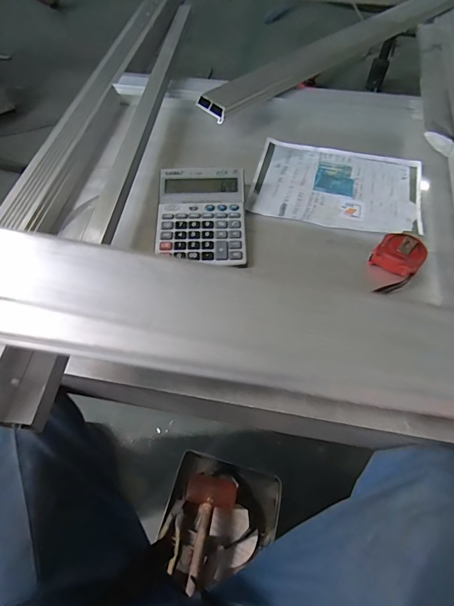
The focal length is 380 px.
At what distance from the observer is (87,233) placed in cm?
54.3

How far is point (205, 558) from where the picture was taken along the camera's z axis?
2.531ft

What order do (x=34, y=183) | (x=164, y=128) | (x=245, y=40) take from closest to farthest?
(x=34, y=183)
(x=164, y=128)
(x=245, y=40)

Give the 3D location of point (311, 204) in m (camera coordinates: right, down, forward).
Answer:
(0.148, -0.172, 0.664)

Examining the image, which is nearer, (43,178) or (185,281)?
(185,281)

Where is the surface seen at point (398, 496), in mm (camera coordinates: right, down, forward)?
(206, 232, 457)

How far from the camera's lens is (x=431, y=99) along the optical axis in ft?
2.444

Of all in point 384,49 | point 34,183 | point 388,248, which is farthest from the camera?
point 384,49

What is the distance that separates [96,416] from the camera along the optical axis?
1.031 metres

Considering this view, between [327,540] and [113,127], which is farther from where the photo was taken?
[113,127]

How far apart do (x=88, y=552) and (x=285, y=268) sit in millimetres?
452

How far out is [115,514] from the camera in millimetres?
475

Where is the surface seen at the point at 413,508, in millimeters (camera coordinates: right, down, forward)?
(216, 238, 441)

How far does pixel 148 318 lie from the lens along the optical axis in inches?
13.90

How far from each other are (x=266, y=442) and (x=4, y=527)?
0.699 m

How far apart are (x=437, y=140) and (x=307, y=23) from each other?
1.885 m

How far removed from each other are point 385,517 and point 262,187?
53.4 cm

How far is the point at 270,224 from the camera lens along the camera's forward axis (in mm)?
635

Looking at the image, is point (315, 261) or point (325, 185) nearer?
point (315, 261)

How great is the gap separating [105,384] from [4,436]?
139 millimetres

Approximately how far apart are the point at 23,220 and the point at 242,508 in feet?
2.318

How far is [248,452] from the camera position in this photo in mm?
1025

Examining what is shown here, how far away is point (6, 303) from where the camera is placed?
1.260ft
